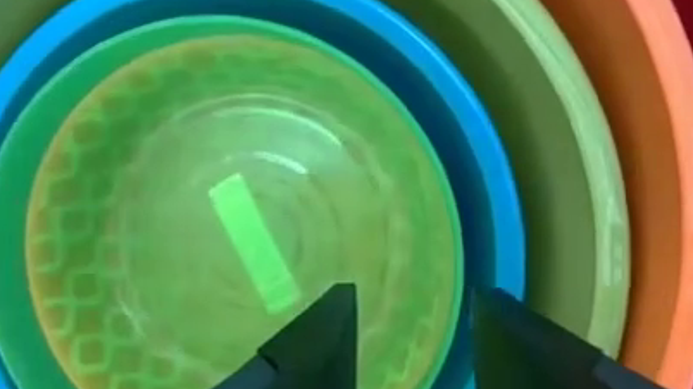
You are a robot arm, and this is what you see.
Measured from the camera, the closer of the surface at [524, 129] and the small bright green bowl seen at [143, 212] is the surface at [524, 129].
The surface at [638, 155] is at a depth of 0.12 m.
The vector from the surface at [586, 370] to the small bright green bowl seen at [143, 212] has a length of 0.14 m.
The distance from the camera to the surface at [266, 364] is 0.07 m.
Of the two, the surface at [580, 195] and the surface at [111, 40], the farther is the surface at [111, 40].
